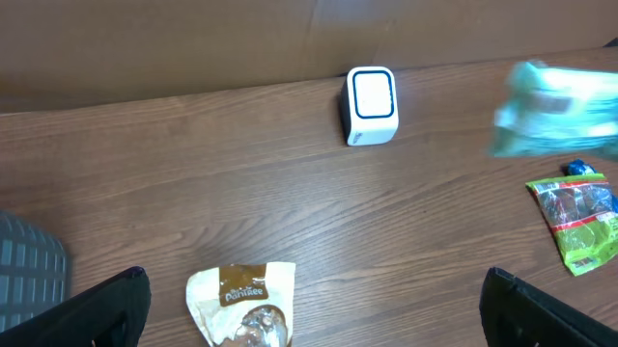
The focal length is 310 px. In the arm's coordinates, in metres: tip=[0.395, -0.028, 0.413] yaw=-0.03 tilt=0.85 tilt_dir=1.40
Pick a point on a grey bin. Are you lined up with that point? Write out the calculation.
Grey bin: pixel (35, 264)
Where the gripper would land if it went straight down: (265, 296)
Gap right in the image ≈ -0.268 m
Gap up in the image ≈ 0.029 m
Image right, in the arm's axes = (cos(yaw), sin(yaw)) = (cos(-0.03), sin(-0.03)) = (1.000, -0.030)
Image up, in the arm's axes = (-sin(yaw), cos(yaw)) = (0.030, 1.000)
Move = gap right × image right + gap up × image up = -0.268 × (1.000, -0.030) + 0.029 × (0.030, 1.000) = (-0.267, 0.037) m
New position = tip + move = (0.395, -0.028) + (-0.267, 0.037) = (0.128, 0.009) m
Length of the move = √((-0.267)² + 0.037²) = 0.270 m
Lined up (within 0.02 m)? 0.270 ≥ 0.02, so no
